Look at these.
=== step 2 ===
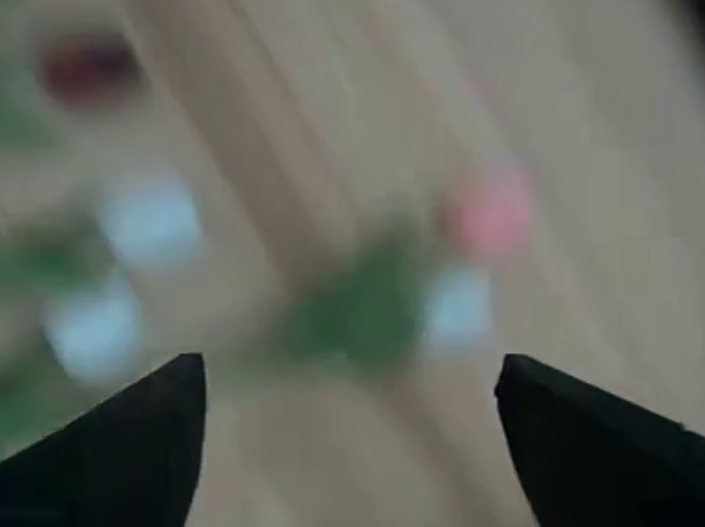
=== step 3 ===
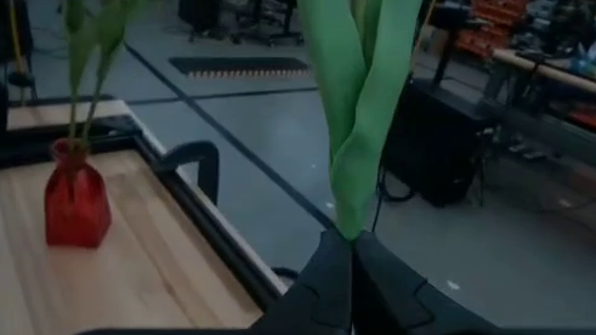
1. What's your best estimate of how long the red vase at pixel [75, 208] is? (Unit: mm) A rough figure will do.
117mm.
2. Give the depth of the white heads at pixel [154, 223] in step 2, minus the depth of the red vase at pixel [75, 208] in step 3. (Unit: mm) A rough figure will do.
-114mm.
